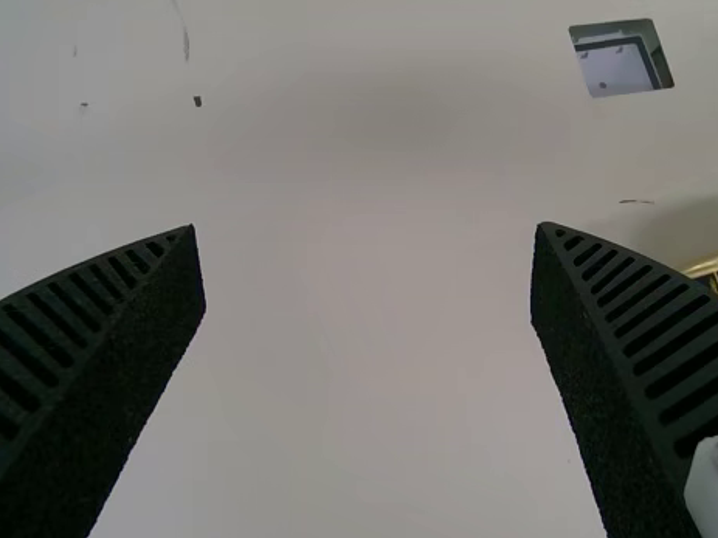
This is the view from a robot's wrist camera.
Given the surface at (275, 269) and the surface at (577, 275), return the one farther from the camera.
Answer:
the surface at (275, 269)
Identify whichever of the surface at (402, 453) and the surface at (712, 428) lies farther from the camera.
Answer:
the surface at (402, 453)
How far would I have to move to get from the surface at (577, 506) to the surface at (272, 403) in a straight line?
Answer:
6.4 inches
Work out how far the surface at (272, 403) is from the camera's viewpoint.
Answer:
11.9 inches
How far back from the lens is the surface at (577, 506)?
Answer:
12.0 inches
Checking: how far is the surface at (402, 453) from the surface at (529, 532)?
Answer:
2.9 inches
Find the depth of the surface at (529, 532).
Answer:
11.8 inches
How far off is the surface at (577, 275) from the surface at (275, 269)?
Answer:
8.8 inches
